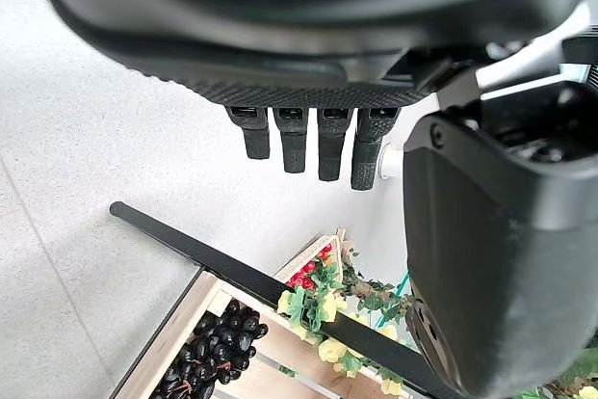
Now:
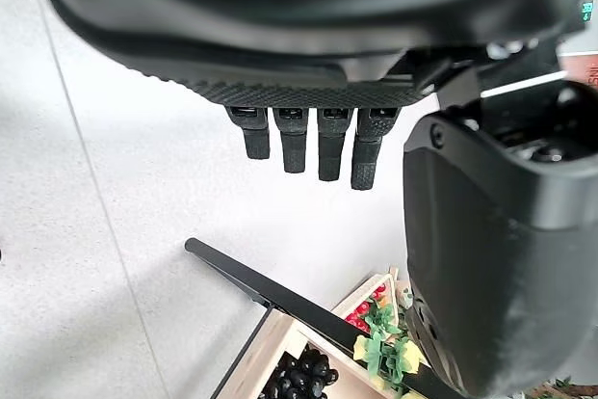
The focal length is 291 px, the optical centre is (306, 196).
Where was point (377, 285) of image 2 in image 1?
[323, 246]
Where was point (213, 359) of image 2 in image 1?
[152, 324]
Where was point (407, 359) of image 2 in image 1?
[325, 310]
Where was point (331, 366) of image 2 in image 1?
[261, 321]
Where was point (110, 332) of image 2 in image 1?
[27, 301]
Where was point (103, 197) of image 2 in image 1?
[2, 154]
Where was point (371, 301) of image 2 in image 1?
[317, 260]
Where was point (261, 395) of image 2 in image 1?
[184, 353]
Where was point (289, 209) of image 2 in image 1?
[231, 172]
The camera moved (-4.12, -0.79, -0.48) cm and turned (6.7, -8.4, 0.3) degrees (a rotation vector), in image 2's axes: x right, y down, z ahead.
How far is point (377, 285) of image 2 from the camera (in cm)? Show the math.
Same point in image 1: (323, 246)
Lens distortion: small
Without the rotation = (323, 246) rotated by (-6.7, 8.4, -0.3) degrees = (368, 283)
Shift in x = 368 − 377 = -9 px, too small to triangulate
Depth ≈ 133.0 cm
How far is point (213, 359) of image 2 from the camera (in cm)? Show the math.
Same point in image 1: (152, 324)
Lens distortion: small
Without the rotation = (152, 324) rotated by (-6.7, 8.4, -0.3) degrees = (197, 358)
Shift in x = 197 − 213 = -16 px
Pixels from centre = 197 − 306 = -109 px
Depth = (focal length × move right − pixels from centre × move ahead) / shift = (291 × (-4.12) − (-109) × (-0.48)) / (-16) = (-1198.92 − 52.32) / (-16) = -1251.24 / (-16) = 78.2 cm
